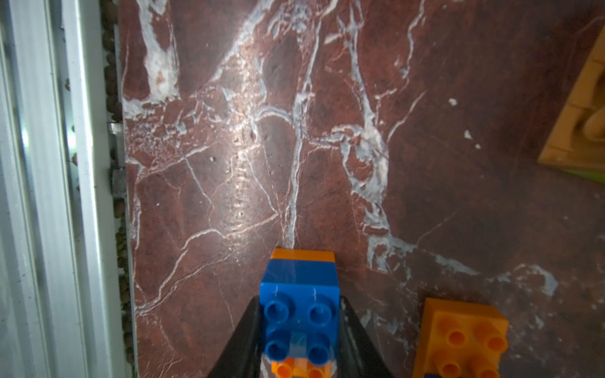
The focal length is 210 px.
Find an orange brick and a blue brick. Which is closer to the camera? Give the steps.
Orange brick: pixel (304, 255), depth ≈ 10.6 cm
Blue brick: pixel (299, 288), depth ≈ 8.4 cm
Comparison: 8.4 < 10.6
Closer: blue brick
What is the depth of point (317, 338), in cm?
8.3
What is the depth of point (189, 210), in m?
0.117
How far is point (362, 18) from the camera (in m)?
0.092
